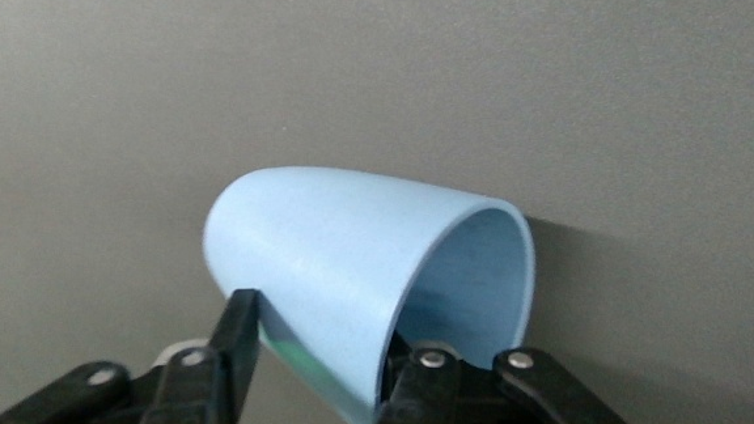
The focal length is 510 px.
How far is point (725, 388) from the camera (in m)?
0.152
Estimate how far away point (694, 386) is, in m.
0.156
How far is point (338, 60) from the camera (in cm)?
22.3
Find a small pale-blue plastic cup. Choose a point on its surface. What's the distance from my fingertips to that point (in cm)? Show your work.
Where the fingertips would meet: pixel (307, 340), depth: about 16.4 cm
Small pale-blue plastic cup: pixel (356, 257), depth: about 13.2 cm
Ahead = object depth - fingertip depth = 13.2 - 16.4 = -3.2 cm
Right of the fingertips: about 1.5 cm
Down from the fingertips: about -3.4 cm
Straight-line distance = sqrt(ahead^2 + right^2 + down^2) = sqrt((-3.2)^2 + 1.5^2 + (-3.4)^2) = 4.9 cm
